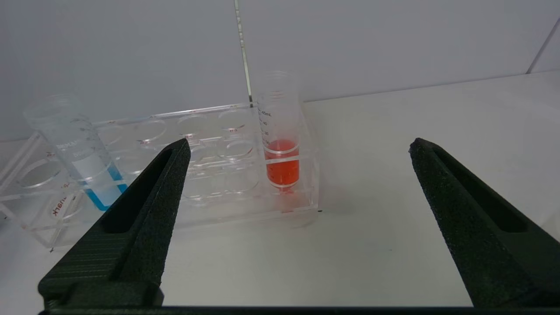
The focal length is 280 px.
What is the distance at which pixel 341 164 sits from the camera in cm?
31.6

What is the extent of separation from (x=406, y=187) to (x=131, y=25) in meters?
0.336

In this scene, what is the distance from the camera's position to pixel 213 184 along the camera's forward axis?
29.4 cm

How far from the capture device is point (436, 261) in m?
0.223

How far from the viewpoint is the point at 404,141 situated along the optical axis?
337 mm

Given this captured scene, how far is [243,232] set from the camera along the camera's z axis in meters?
0.257

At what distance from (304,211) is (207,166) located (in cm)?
11.8

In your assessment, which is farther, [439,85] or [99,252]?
[439,85]

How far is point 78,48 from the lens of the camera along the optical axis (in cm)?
31.3

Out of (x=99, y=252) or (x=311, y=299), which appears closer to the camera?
(x=99, y=252)

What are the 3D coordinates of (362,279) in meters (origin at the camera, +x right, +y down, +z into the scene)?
(0.066, 0.096, 0.217)

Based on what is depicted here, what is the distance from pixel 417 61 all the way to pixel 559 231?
0.240 m

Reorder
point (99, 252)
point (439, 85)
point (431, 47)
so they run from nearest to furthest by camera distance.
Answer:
point (99, 252)
point (431, 47)
point (439, 85)

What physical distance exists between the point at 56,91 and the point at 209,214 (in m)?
0.259

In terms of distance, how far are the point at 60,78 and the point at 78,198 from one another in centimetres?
15.6

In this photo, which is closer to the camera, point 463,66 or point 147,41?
point 147,41

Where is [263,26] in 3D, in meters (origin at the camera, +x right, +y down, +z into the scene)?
(-0.016, -0.147, 0.320)

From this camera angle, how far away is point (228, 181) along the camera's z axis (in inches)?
11.62

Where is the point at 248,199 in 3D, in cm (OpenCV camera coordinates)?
(-2.8, 4.4, 27.9)

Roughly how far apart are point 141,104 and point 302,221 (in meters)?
0.262

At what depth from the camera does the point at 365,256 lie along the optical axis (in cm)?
23.1

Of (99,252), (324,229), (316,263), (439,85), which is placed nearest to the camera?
(99,252)

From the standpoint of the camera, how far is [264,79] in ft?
1.201
